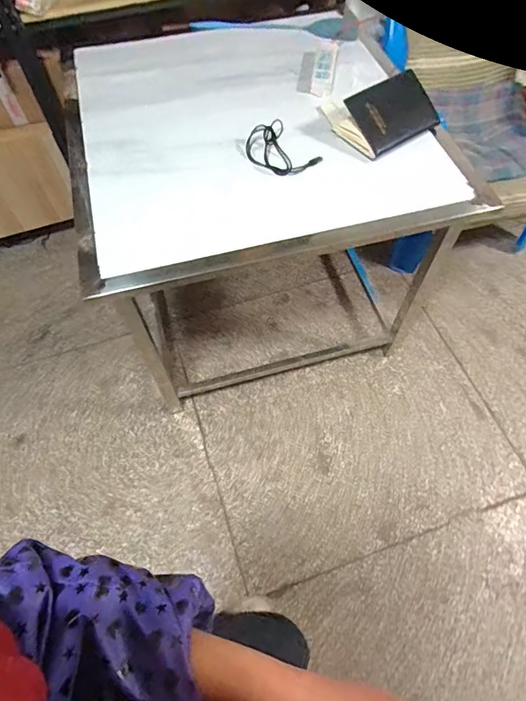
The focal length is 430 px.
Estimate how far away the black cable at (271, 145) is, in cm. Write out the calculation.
Opposite edges: (253, 127), (303, 171)
Real size ≈ 14.6 cm
Apparent size = sqrt((303 - 253)^2 + (171 - 127)^2) = 67 px
Distance from the camera = focal length * real size / apparent size = 430 * 14.6 / 67 = 93.7 cm
